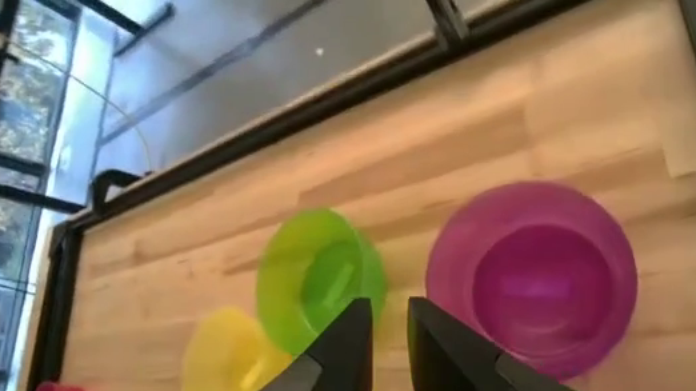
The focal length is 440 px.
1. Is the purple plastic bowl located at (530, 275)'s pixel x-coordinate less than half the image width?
No.
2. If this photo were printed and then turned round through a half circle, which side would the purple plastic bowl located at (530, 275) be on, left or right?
Left.
